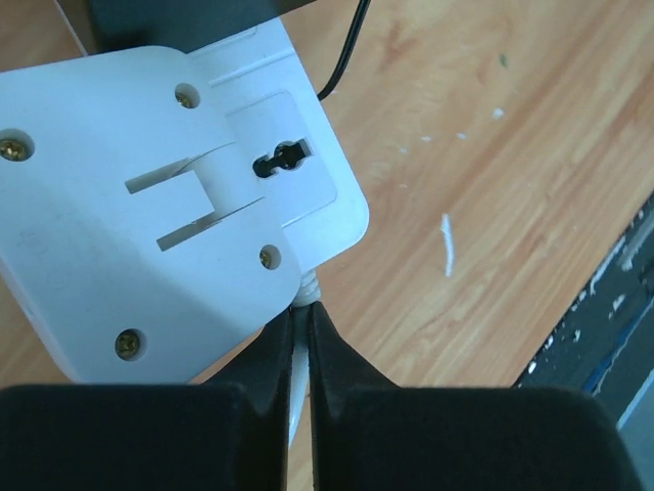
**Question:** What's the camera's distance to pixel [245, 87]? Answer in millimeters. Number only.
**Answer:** 113

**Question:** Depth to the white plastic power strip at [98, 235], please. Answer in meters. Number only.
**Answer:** 0.083

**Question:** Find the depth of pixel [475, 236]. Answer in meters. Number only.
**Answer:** 0.239

